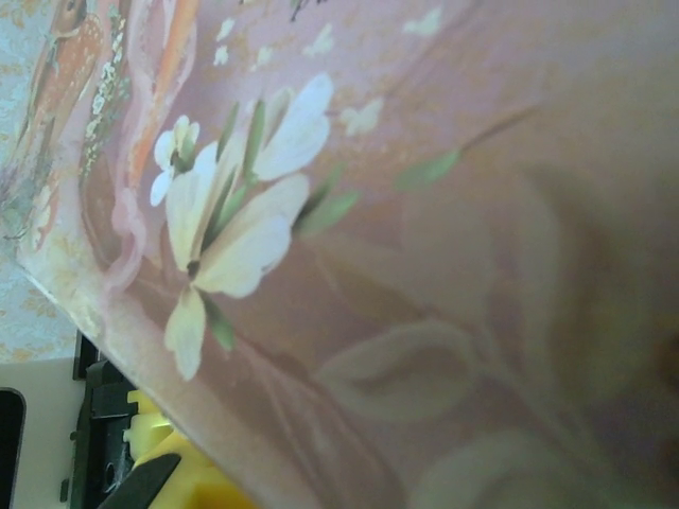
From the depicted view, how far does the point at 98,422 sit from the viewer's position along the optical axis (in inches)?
5.54

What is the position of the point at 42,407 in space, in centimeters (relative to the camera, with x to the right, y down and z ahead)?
(-10.9, 5.7, 14.9)

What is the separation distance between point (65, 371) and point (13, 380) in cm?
1.6

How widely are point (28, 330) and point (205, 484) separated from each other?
645 mm

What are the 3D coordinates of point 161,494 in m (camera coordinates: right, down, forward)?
(-0.024, 0.032, 0.055)

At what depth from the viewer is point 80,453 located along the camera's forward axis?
0.140 metres

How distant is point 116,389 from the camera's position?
0.452ft

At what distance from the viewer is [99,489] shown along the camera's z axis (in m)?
0.136

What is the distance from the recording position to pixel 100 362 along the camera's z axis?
15.1cm

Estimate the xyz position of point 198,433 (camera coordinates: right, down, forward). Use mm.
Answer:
(-26, 32, 73)

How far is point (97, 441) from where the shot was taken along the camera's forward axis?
5.47 inches

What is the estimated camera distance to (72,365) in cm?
15.8

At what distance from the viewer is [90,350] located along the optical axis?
0.522ft

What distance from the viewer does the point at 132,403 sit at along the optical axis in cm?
13.2
